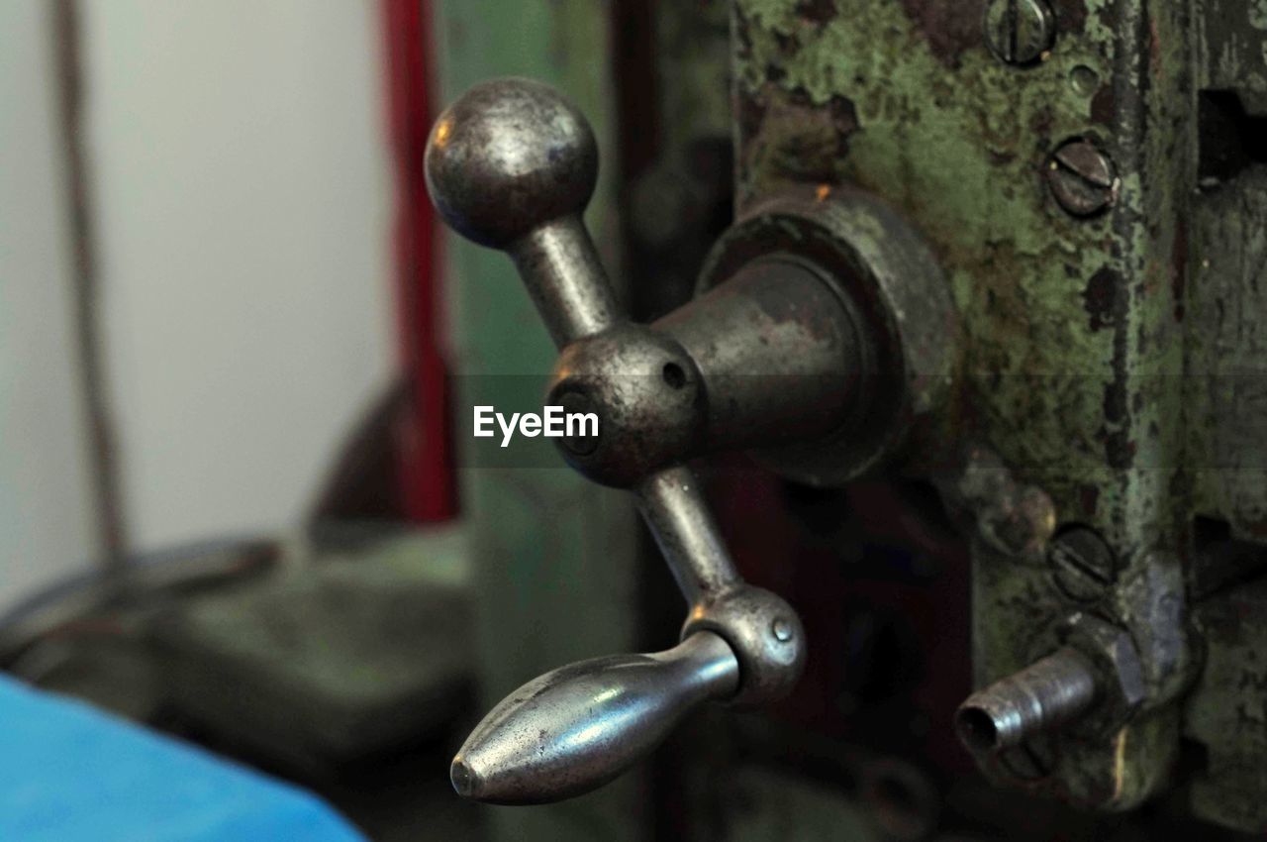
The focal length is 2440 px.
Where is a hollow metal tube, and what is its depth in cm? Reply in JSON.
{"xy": [1027, 702], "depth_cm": 44.2}
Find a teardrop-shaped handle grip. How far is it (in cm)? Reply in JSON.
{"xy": [589, 720], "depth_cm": 40.7}
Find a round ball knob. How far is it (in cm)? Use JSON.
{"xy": [510, 159], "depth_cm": 45.1}
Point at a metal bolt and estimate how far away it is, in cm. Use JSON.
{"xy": [1082, 177], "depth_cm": 44.6}
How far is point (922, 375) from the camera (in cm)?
46.5
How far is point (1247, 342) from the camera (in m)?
0.45
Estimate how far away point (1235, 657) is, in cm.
46.4
